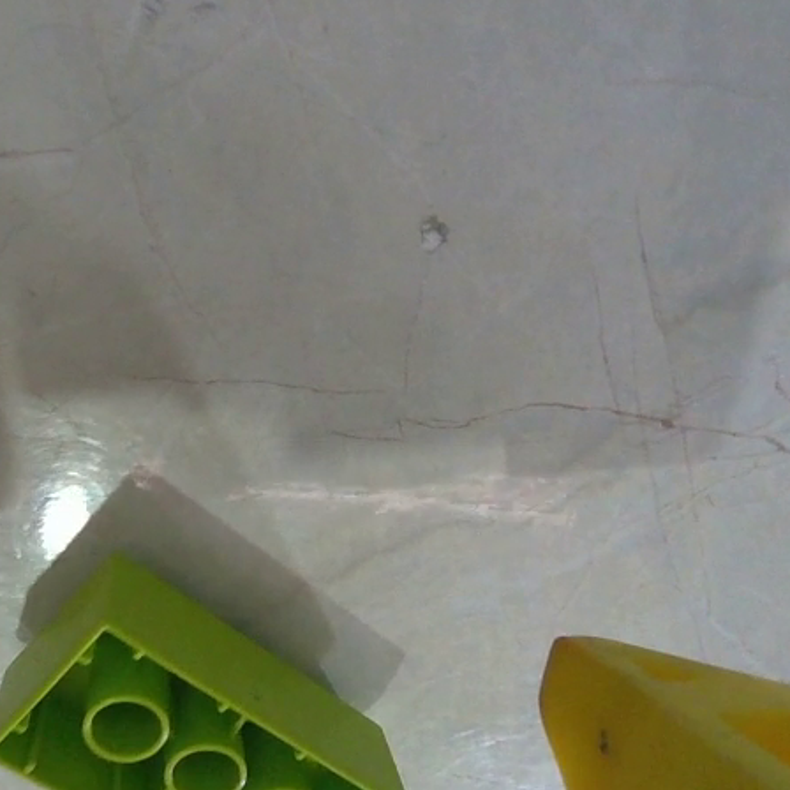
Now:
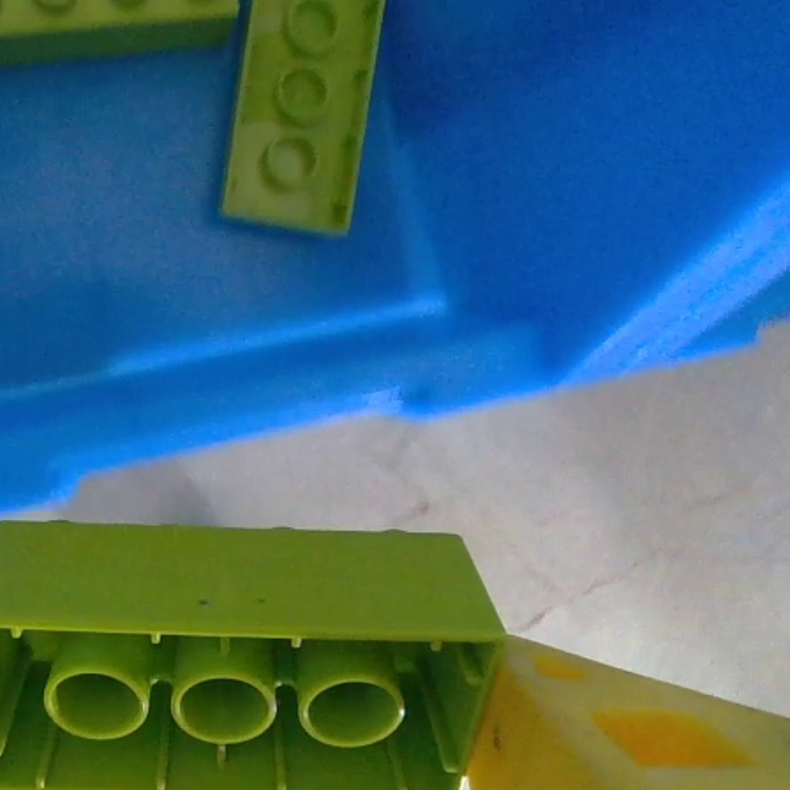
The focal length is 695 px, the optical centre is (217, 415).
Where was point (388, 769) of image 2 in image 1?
moved
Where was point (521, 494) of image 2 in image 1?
out of view
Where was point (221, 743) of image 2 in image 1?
moved
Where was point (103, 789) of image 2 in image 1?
moved
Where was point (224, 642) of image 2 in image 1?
moved
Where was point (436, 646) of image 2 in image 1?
on the gripper
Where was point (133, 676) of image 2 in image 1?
moved
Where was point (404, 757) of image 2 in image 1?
moved
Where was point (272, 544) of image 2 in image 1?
moved
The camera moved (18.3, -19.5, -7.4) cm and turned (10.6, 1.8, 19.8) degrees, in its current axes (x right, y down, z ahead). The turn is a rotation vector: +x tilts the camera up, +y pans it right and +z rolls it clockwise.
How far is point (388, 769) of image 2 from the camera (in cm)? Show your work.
Same point in image 1: it moved, so can't triangulate
Depth ≈ 9.2 cm
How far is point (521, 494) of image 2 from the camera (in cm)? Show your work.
Same point in image 1: out of view, so can't triangulate
Depth ≈ 20.8 cm
